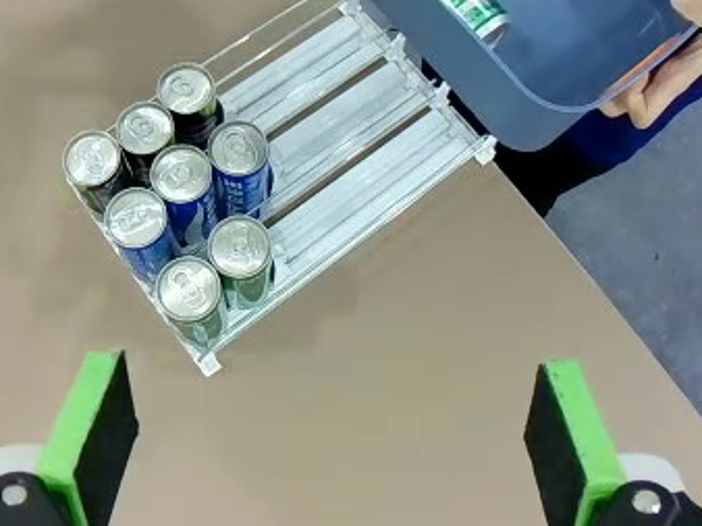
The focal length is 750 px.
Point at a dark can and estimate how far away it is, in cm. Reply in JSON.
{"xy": [138, 225], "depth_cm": 59.2}
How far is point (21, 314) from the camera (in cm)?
69.6
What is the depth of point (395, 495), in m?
0.656
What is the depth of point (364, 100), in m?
0.803
